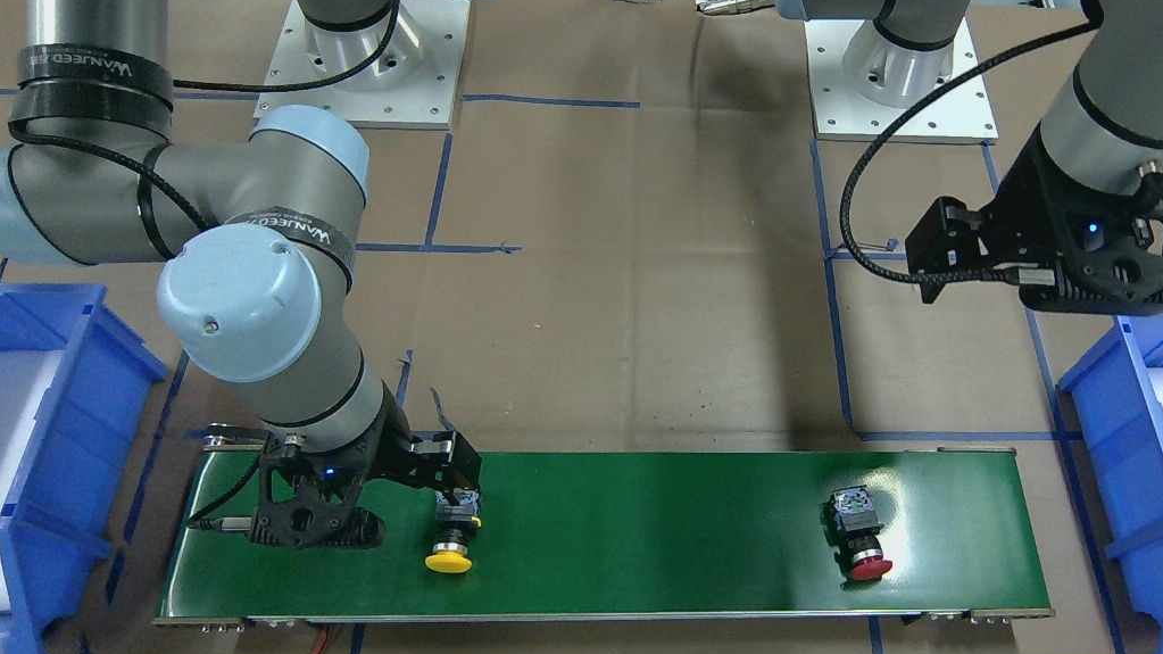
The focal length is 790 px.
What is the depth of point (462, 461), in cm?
62.0
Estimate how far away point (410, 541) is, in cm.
72.0
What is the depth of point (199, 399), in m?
0.85
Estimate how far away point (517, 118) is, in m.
1.06
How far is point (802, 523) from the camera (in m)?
0.75
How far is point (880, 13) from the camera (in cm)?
97.3
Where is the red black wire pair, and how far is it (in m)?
(325, 631), 0.733 m
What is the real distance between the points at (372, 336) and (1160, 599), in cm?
85.5
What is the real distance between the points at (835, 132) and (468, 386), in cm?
58.5
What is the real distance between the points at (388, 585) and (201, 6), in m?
0.94
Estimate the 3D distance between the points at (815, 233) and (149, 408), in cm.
77.4
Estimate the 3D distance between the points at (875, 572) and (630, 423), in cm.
30.0
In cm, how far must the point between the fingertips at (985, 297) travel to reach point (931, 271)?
7.1
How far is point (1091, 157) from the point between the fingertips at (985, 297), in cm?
19.8
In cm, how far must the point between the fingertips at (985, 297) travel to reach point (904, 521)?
25.8
